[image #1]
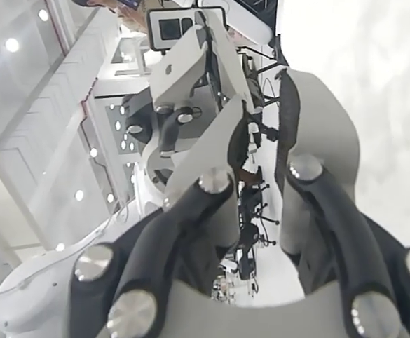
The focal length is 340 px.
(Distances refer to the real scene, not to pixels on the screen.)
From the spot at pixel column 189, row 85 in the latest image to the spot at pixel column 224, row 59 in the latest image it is 2.3 centimeters.
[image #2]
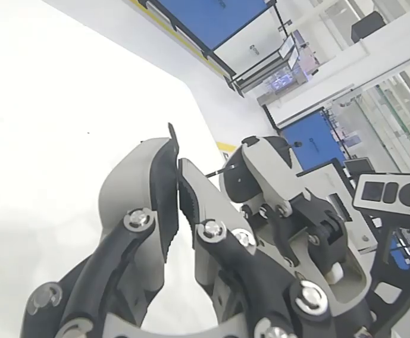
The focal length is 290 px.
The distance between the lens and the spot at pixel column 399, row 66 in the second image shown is 300.8 centimeters.
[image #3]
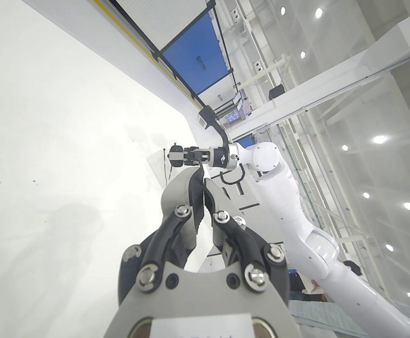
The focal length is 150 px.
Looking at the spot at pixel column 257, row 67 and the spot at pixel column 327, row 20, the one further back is the spot at pixel column 257, row 67.
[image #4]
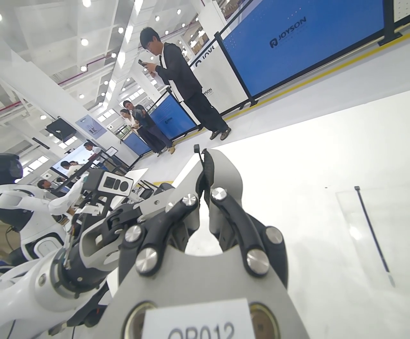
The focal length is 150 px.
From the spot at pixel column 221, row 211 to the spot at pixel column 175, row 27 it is 611.0 centimeters.
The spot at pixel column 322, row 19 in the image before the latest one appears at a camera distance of 259.9 centimeters.
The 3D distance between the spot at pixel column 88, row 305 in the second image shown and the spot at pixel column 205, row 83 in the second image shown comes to 283.9 centimeters.
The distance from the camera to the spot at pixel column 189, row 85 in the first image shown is 15.8 centimeters.
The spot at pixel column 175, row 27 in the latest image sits 439.4 centimeters from the camera.
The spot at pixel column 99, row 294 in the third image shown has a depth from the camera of 18.3 centimeters.
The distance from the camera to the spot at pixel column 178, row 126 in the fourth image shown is 358.4 centimeters.
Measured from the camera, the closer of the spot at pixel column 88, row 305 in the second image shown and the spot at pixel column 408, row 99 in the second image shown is the spot at pixel column 88, row 305 in the second image shown.
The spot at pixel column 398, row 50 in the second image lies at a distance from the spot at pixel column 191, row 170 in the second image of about 372.9 centimeters.
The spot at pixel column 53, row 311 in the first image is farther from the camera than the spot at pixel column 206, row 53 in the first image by 42.0 centimeters.
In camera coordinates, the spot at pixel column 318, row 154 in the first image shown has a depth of 9.1 centimeters.
